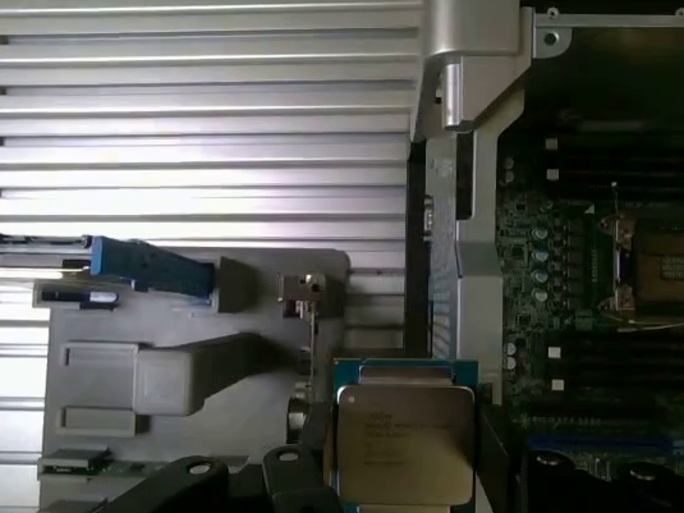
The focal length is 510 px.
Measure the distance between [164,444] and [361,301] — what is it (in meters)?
0.17

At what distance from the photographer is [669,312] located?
12.78 inches

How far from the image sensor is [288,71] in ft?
1.25

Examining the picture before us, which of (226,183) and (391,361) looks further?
(226,183)

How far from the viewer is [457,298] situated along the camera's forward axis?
0.625 ft

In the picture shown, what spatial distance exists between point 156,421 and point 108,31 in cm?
30.0

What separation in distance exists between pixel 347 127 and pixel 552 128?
14.4 centimetres

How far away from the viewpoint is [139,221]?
384 millimetres

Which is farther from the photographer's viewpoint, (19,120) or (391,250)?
(19,120)

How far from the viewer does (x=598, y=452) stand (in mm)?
319

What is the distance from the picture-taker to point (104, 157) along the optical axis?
0.39 meters

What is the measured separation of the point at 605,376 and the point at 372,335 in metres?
0.16

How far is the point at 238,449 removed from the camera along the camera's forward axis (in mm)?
353

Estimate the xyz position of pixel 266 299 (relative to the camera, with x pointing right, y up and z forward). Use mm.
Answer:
(-54, -31, 362)

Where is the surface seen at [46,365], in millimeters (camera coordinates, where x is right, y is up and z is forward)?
(-217, -80, 373)

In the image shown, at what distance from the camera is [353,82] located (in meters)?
0.38

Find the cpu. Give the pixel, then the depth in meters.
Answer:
(405, 444), 0.135 meters

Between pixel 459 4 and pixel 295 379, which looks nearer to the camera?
pixel 459 4
